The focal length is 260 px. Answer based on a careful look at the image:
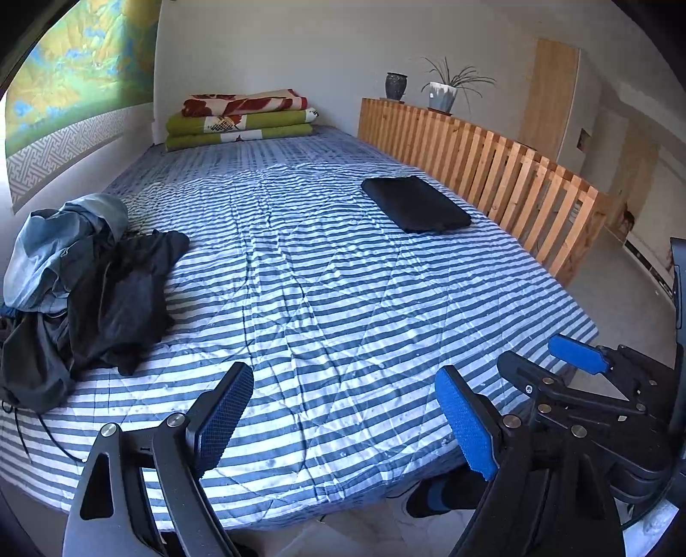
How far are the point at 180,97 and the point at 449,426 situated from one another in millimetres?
2123

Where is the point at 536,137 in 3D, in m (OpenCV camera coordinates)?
(2.259, -1.817, 2.094)

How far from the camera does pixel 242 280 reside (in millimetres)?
404

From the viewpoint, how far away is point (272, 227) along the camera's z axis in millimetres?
528

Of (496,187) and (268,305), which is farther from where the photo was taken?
(496,187)

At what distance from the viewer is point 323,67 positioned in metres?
1.381

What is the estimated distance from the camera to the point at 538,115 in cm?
191.6

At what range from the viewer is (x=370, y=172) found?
2.815ft

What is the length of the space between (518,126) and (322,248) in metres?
3.344

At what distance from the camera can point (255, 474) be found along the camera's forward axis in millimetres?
206

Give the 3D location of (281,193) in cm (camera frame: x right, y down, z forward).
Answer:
(-16.6, -25.9, 64.9)

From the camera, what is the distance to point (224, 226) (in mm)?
519

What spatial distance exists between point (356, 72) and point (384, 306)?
1.983m

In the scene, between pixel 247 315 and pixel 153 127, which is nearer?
pixel 247 315

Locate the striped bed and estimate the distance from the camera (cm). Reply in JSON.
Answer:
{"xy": [325, 300], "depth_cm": 39.4}

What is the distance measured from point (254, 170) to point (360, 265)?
0.623 metres

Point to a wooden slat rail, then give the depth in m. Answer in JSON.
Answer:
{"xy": [493, 171], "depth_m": 0.669}

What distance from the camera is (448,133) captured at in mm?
796
